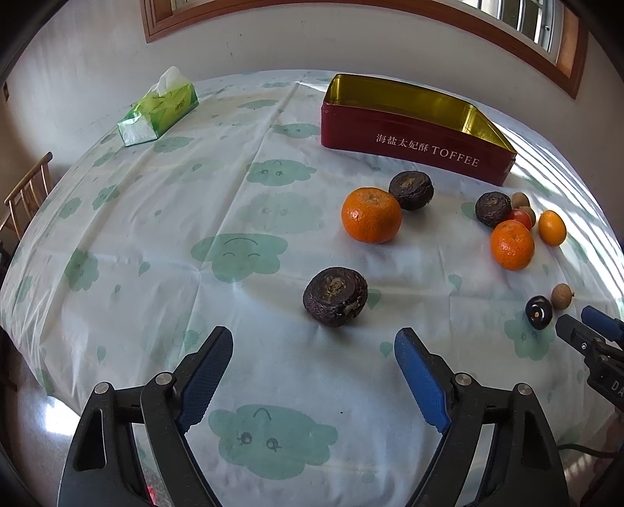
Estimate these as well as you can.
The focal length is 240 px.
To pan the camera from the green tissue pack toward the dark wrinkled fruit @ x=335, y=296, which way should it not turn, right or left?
left
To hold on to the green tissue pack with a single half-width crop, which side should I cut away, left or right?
right
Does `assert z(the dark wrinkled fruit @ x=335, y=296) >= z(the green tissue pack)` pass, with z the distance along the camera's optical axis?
no
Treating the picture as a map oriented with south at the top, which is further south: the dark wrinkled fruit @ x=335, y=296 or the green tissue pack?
the green tissue pack
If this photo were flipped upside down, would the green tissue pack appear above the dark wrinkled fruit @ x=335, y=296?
no
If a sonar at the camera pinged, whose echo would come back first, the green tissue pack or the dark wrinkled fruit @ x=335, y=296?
the dark wrinkled fruit
